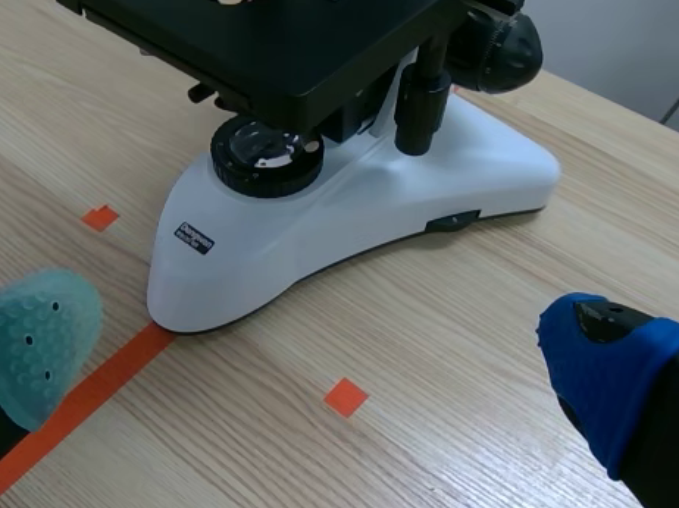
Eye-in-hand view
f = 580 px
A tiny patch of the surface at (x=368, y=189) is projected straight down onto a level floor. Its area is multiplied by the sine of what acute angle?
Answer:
Roughly 43°.
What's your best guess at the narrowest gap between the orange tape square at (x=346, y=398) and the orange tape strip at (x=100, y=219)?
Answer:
Roughly 19.6cm.
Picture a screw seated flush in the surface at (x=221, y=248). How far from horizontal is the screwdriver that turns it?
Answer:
Roughly 66°.
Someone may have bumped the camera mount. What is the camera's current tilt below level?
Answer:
Roughly 51°.
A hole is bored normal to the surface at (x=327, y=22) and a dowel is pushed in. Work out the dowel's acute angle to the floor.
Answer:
Roughly 87°.
